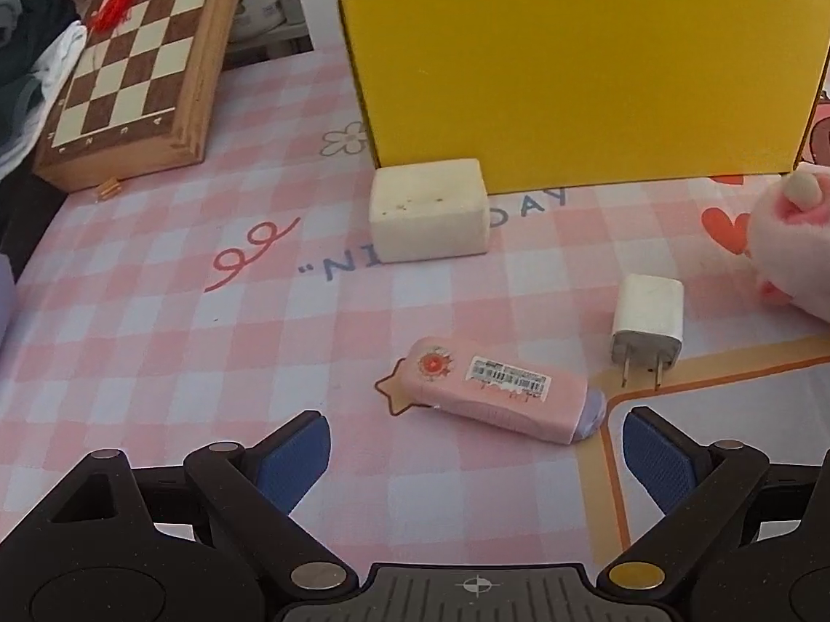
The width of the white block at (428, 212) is 5.3cm.
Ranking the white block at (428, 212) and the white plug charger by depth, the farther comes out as the white block.
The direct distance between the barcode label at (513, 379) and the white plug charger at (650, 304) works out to 5.9cm.
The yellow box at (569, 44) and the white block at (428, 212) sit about 9.7cm from each other.
